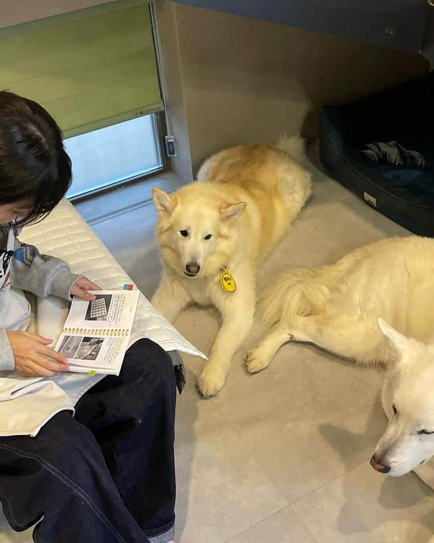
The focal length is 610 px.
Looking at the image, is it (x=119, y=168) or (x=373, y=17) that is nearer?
(x=373, y=17)

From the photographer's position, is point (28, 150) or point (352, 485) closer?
point (28, 150)

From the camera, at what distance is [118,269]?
7.45 feet

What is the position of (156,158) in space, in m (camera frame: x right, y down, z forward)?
(-0.37, -0.69, 3.69)

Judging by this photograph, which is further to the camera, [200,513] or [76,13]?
[76,13]

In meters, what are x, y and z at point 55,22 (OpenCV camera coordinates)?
(-0.76, -1.17, 2.77)

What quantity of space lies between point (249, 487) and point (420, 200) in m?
1.75

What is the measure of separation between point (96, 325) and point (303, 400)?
953 mm

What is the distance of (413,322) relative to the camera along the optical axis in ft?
7.35

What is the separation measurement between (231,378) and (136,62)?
1.73 meters

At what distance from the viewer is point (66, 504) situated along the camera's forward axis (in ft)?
4.96

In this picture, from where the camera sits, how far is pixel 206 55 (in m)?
3.11

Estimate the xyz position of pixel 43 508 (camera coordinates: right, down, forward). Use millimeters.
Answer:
(-422, 574, 1491)

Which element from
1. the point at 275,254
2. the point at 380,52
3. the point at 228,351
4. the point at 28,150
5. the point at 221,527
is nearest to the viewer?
the point at 28,150

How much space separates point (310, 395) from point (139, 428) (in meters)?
0.90

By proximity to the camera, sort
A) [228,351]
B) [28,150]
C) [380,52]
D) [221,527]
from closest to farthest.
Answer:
[28,150]
[221,527]
[228,351]
[380,52]

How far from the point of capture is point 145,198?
3479mm

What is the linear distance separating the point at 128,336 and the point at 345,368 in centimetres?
107

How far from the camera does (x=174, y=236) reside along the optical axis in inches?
100

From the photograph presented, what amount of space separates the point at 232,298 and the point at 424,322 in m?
0.80

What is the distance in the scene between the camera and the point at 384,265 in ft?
7.76

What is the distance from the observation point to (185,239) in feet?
8.20

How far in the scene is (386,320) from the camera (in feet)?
7.65
